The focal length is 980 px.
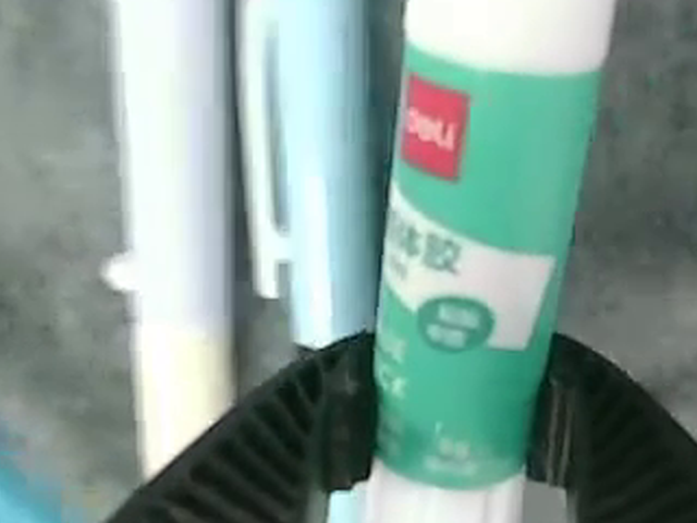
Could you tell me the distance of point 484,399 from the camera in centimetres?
11.5

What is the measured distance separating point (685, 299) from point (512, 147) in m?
0.05

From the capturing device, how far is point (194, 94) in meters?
0.13

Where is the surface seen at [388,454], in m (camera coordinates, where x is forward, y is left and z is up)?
(0.124, -0.005, -0.024)

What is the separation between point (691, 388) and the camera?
5.48 inches

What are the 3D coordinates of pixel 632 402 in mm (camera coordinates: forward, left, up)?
(113, -33, -17)

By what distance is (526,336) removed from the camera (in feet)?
0.36

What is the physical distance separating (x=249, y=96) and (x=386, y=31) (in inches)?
0.77

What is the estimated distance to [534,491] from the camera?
152mm

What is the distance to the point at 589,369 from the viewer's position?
0.12 metres

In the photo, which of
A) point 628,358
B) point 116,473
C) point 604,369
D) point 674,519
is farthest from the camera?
point 116,473

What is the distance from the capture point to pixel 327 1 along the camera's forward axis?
0.12 m

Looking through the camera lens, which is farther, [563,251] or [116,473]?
[116,473]

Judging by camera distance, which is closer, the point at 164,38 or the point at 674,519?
the point at 674,519

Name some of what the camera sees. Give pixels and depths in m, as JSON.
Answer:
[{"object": "blue pen", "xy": [316, 147], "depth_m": 0.129}, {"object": "glue stick", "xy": [488, 171], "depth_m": 0.100}, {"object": "white pen", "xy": [164, 59], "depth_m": 0.125}]

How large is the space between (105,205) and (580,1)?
0.08 metres

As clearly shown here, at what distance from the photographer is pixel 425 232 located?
0.350 ft
